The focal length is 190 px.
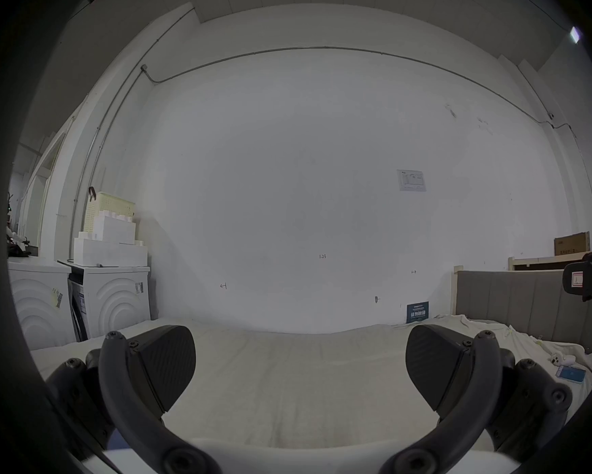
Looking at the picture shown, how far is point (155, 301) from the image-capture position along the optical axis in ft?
3.997

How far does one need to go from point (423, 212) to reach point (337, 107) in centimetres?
104.1

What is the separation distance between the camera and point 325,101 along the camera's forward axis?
1.296 meters

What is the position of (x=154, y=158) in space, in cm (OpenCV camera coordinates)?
(-132.3, -71.5, 137.4)

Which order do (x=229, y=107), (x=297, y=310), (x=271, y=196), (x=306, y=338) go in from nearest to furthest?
(x=306, y=338), (x=297, y=310), (x=271, y=196), (x=229, y=107)

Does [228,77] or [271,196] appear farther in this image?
[228,77]

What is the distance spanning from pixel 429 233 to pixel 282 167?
1.116 metres

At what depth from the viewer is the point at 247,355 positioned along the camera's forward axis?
729mm

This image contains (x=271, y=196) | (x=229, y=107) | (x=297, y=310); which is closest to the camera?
(x=297, y=310)

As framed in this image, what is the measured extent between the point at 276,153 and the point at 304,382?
4.311ft

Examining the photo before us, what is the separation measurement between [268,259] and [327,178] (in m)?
0.643

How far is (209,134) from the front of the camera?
52.63 inches

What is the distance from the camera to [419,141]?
3.953 ft

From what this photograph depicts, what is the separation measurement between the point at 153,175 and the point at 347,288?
1822 mm

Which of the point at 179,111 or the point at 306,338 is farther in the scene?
the point at 179,111

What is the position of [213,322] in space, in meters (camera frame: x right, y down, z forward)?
(-0.564, 0.590, 1.163)

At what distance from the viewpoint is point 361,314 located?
109.9 cm

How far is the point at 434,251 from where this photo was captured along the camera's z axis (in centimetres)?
110.5

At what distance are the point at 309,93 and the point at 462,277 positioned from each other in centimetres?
179.9

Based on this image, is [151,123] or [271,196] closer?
[271,196]

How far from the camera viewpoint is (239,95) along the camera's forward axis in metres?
1.368

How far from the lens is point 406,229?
44.96 inches

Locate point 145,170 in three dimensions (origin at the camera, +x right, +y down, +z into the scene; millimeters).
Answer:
(-1409, -608, 1369)
